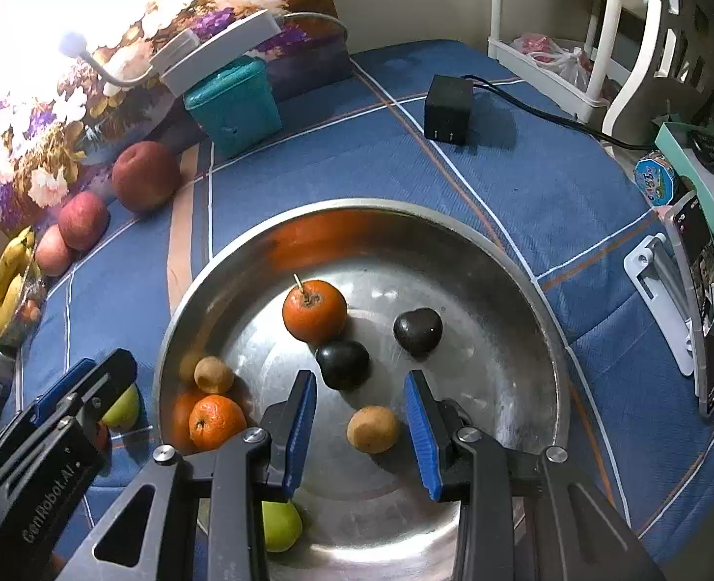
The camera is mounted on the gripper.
- Estimate depth: the surface at (x=520, y=139). Report lengths in meters. Just the number.
= 0.222
- Depth estimate for the surface at (x=478, y=204), please. Report lengths in meters. Just the number.
= 0.199
- If I drew a straight line from the surface at (x=472, y=279) to the surface at (x=478, y=204), how long would it be in meters? Just the number.
= 0.071
- From this vantage point, how far off is the surface at (x=307, y=332) in meters? Just the number.
= 0.157
- How far is the surface at (x=520, y=139) from the surface at (x=356, y=48) in meters? Just the number.
= 0.282
- Work out how far the surface at (x=261, y=179) is from the camera's viewpoint. Report lengths in meters. Just the number.
= 0.242
- How far into the scene is the surface at (x=472, y=279), counting from the camera in meters? Just the number.
= 0.161
